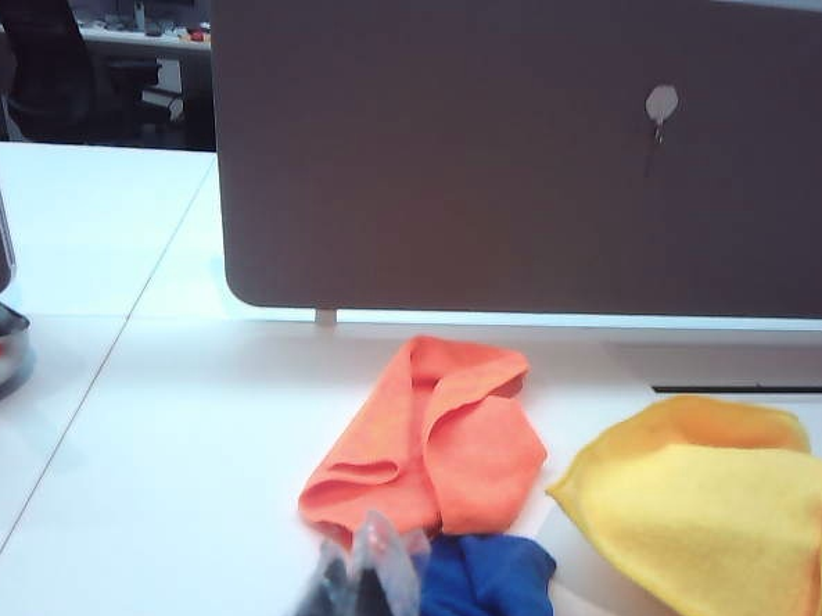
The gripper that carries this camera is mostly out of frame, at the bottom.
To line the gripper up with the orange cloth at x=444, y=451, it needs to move three centimetres to the right.
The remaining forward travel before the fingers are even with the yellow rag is twenty-three centimetres.
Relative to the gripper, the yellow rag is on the right.
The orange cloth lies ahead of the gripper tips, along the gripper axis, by thirty centimetres.
